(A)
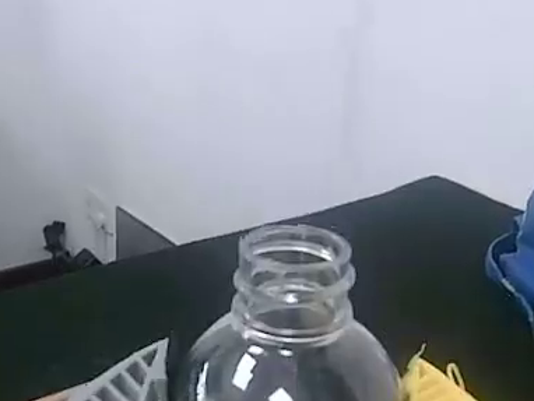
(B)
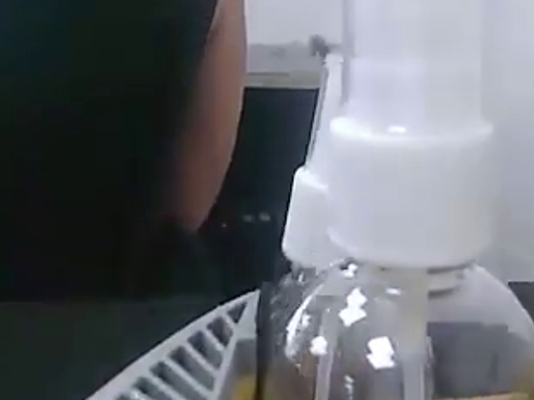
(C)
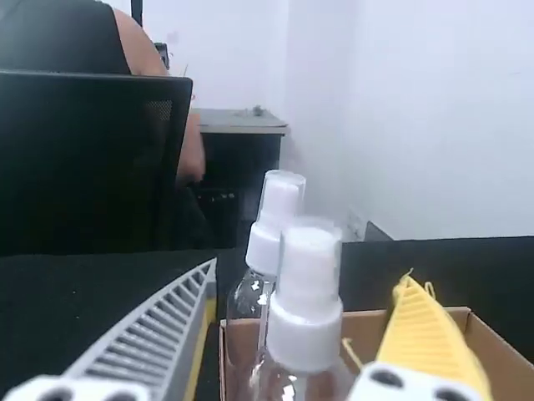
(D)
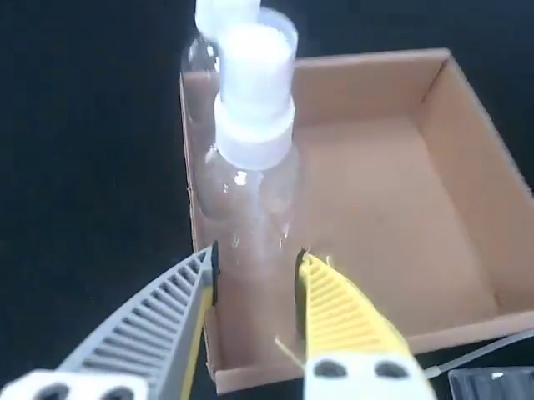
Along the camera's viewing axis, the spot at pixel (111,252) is 0.214m out.
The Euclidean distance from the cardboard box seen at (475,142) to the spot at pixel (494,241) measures 0.055m.
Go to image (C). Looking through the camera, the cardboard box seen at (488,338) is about 0.213m away.
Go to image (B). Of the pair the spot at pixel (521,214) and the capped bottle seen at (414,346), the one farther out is the spot at pixel (521,214).
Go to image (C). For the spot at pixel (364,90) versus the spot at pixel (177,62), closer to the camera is the spot at pixel (364,90).
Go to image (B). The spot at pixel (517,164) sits 1.306m from the camera.
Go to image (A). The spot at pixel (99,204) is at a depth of 1.412m.
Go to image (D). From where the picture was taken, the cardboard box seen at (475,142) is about 0.210m away.
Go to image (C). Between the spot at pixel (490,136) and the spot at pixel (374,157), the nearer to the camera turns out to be the spot at pixel (490,136).
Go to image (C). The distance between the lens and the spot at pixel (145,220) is 0.614m.
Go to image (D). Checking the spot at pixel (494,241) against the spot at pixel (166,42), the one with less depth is the spot at pixel (494,241).
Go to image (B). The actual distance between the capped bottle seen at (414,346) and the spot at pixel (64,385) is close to 0.265m.
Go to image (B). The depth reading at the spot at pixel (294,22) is 1.541m.
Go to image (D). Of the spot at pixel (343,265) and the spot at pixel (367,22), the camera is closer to the spot at pixel (343,265).
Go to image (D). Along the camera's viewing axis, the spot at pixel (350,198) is 0.236m out.
